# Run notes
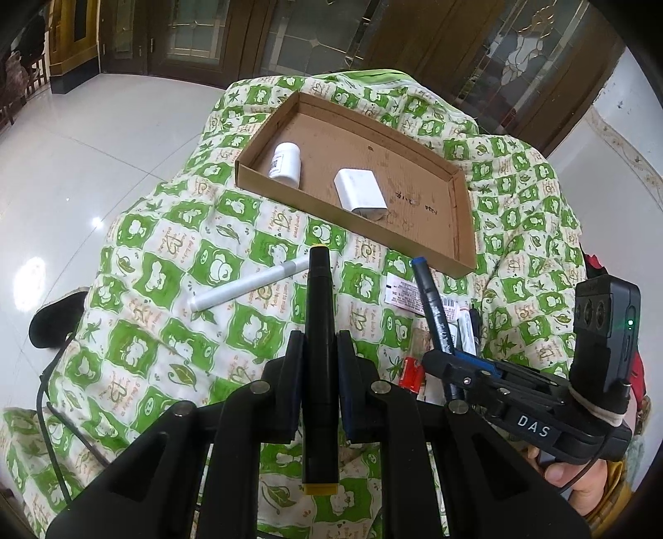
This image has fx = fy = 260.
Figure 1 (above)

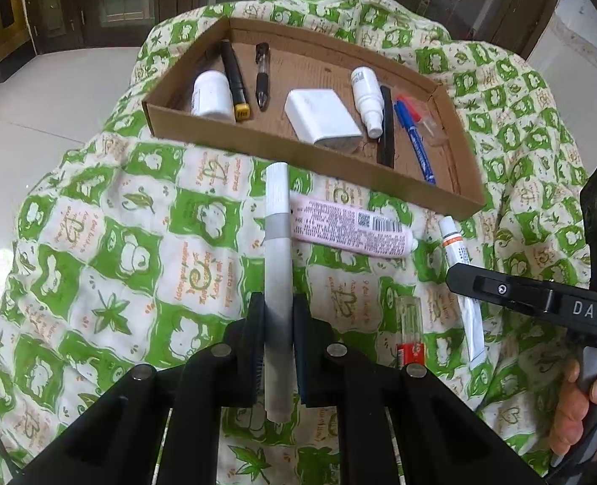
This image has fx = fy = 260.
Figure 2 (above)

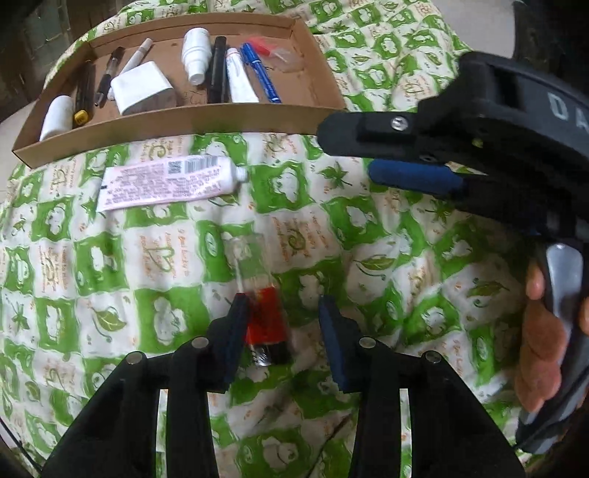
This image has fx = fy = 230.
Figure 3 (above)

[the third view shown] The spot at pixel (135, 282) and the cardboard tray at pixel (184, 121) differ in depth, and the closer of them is the spot at pixel (135, 282).
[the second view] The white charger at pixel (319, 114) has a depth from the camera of 18 cm.
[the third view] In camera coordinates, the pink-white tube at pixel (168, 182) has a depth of 13 cm.
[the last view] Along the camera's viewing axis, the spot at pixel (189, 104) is 15 cm out.
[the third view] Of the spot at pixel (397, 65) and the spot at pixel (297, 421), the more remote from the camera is the spot at pixel (397, 65).
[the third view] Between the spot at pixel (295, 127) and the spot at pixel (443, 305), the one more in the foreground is the spot at pixel (443, 305).
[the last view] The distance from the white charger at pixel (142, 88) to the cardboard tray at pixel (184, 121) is 5 cm.
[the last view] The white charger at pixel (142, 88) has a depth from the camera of 12 cm.
